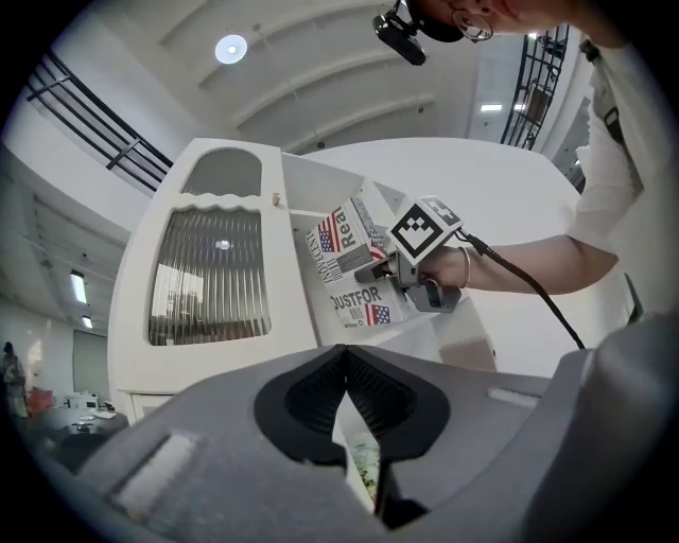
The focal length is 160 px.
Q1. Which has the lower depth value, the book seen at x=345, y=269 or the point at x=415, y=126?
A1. the book seen at x=345, y=269

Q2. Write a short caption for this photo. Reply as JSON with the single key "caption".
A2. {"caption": "A person with a hand-held gripper reaching into a white cabinet that holds newspaper-print items"}

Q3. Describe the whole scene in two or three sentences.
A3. A white cabinet with a ribbed glass door stands open, and a person on the right reaches into it with a gripper device carrying a black-and-white square marker. Inside are items with newspaper-style print and American flags. The room has a high white ceiling with lights and dark railings, and the dark jaws of a gripper fill the bottom of the view.

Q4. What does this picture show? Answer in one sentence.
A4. A wide-angle view past a gripper's jaws shows a person using another gripper device at an open white cabinet containing items printed with newspaper-style text and American flags.

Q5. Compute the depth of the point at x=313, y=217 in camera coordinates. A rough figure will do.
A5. 0.4 meters

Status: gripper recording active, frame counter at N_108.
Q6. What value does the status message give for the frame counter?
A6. The frame counter is at N_108.

